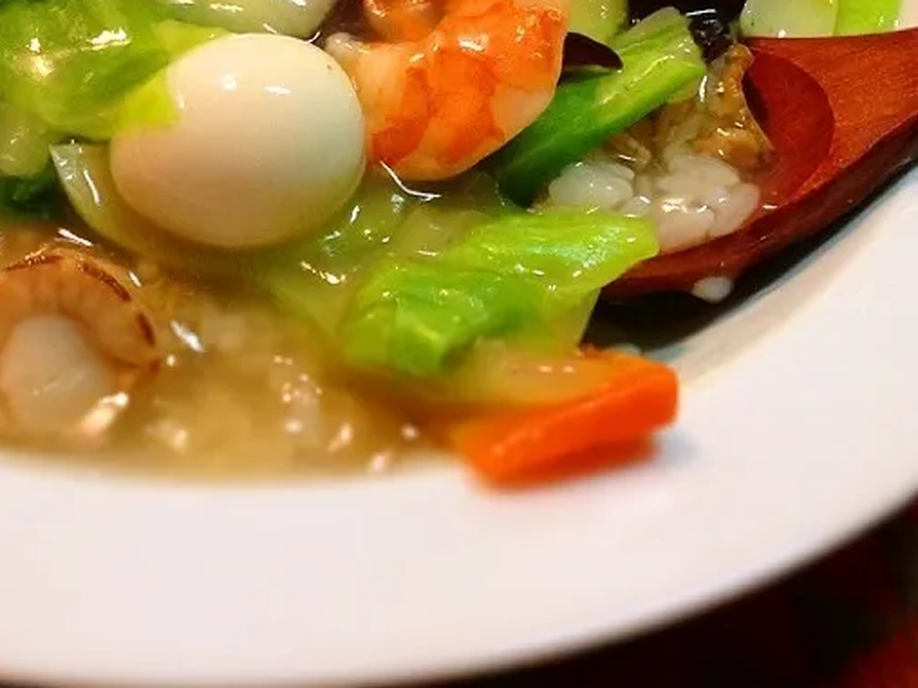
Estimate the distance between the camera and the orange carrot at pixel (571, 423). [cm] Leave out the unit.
22.7
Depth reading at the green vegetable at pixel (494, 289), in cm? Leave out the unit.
24.5
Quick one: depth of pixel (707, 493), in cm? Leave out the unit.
22.2
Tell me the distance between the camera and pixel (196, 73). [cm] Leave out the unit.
25.3
